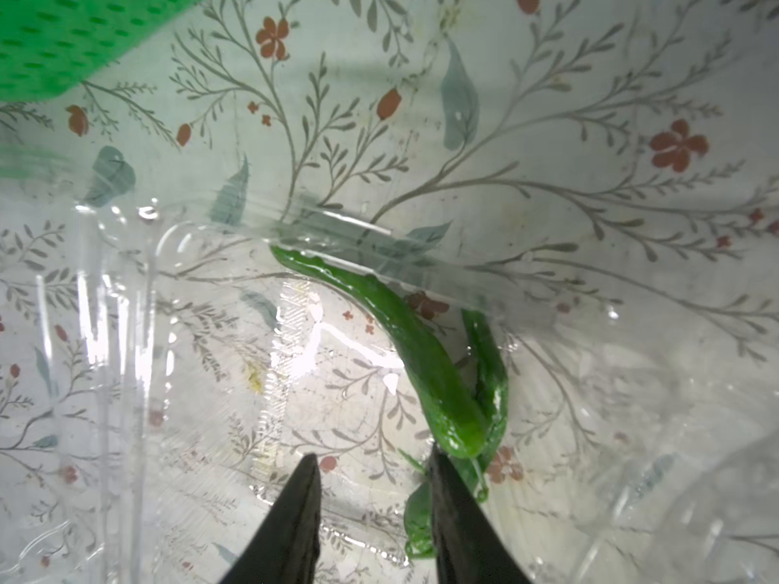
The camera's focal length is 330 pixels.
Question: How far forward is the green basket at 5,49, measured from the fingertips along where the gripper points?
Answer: Something like 5.0 centimetres.

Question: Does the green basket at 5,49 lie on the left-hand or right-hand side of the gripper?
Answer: Left for the green basket at 5,49.

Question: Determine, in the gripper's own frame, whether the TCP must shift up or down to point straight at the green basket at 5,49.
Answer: You'd move up.

